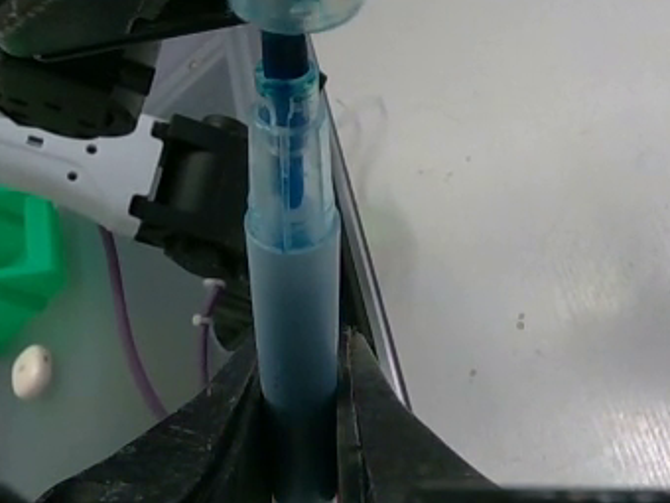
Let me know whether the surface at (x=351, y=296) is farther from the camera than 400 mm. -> yes
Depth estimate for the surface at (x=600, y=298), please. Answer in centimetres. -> Estimated at 41.0 cm.
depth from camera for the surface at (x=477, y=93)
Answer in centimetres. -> I'd estimate 51.2 cm.
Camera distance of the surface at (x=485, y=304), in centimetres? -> It's 45.6 cm away.
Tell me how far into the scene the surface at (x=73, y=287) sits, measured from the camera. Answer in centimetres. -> Roughly 78.1 cm from the viewpoint.
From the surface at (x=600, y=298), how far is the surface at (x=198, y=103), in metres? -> Best guess: 0.457 m.
